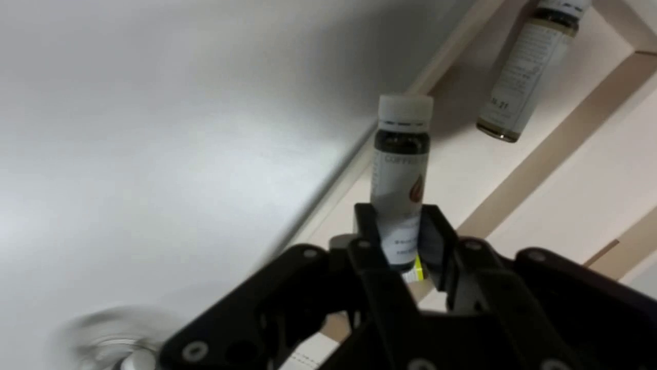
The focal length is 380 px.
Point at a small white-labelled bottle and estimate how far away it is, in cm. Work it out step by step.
Position in the image: (402, 143)
Endpoints: (371, 180), (424, 184)
Size in the image = √((424 - 371)² + (184 - 180)²) = 53 px
Physical size ≈ 2.2 cm
Depth = focal length · physical size / size in the image = 380 · 2.2 / 53 = 15.8 cm
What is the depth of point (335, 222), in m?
0.256
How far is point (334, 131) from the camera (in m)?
0.232
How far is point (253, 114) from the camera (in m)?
0.229
